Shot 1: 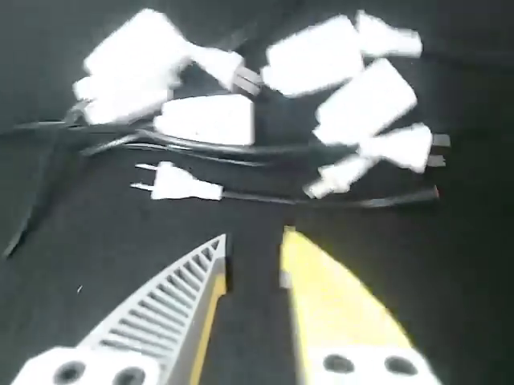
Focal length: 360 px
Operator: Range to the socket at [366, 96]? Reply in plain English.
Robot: Roughly 25.2 centimeters from the viewpoint.
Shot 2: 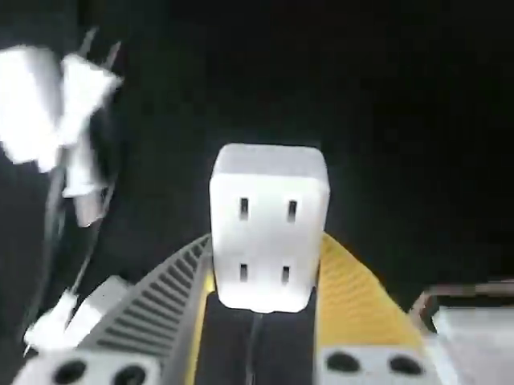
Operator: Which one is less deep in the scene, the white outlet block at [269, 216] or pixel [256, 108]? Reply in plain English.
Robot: The white outlet block at [269, 216] is closer.
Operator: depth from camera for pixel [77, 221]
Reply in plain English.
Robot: Approximately 25.7 centimeters.
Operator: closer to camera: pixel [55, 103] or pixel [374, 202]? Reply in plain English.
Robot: Looks like pixel [374, 202].
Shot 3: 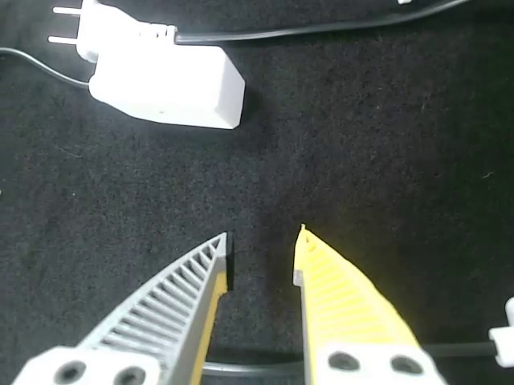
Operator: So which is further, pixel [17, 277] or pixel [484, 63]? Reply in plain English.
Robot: Pixel [17, 277] lies farther out.
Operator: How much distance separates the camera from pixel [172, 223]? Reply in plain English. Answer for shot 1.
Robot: 26.9 centimeters.
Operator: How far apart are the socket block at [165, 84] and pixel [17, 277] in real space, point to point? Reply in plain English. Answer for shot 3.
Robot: The distance is about 15.9 centimeters.
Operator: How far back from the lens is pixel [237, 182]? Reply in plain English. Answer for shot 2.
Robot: Roughly 10.4 centimeters.
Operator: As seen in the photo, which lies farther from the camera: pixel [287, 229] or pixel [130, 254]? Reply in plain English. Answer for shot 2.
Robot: That would be pixel [130, 254].
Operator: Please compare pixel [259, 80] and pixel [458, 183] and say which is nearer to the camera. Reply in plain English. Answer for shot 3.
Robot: Pixel [458, 183].
